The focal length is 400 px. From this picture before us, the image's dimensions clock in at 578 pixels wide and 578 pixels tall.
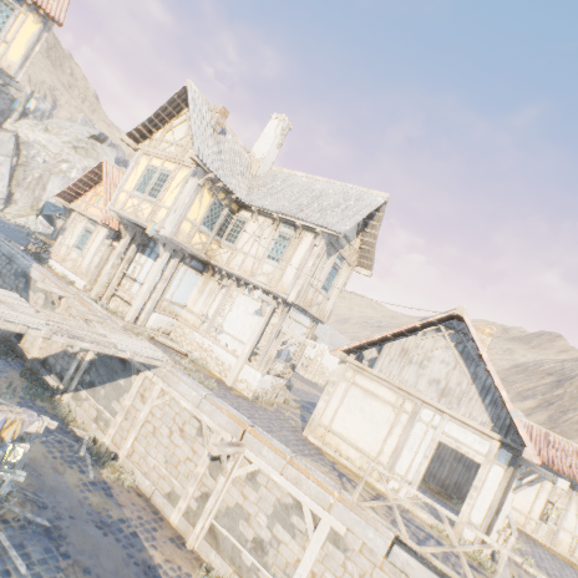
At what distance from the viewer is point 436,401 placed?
12.8 metres

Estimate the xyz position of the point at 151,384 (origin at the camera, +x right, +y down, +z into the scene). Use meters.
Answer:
(-4.61, 3.13, 13.00)

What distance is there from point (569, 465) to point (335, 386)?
12.2m

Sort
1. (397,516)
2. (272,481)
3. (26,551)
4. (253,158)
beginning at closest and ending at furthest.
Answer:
(26,551) → (397,516) → (272,481) → (253,158)

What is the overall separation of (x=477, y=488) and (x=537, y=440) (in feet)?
35.2

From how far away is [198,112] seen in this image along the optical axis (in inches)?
613

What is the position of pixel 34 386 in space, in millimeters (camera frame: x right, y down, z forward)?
(-9221, 3502, 13777)

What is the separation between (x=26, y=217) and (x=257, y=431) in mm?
44970

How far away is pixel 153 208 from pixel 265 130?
25.9 ft

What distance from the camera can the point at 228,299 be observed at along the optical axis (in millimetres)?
17269

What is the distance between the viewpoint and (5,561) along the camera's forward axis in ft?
23.9

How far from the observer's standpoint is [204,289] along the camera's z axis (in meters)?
18.0

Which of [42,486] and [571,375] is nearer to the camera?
[42,486]

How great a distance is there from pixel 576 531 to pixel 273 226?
1773 cm

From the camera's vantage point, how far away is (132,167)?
16.8 m

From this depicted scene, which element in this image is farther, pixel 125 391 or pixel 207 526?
pixel 125 391

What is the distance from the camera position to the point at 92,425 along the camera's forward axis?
1335 cm

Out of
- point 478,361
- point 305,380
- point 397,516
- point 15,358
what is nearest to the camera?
point 397,516

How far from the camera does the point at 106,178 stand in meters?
19.0

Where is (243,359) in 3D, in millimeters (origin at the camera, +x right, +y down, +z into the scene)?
(-1841, 2705, 15576)

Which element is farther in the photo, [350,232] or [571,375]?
[571,375]

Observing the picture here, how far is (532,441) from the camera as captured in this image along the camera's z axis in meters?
19.9

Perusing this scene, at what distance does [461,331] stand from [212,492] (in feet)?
28.9
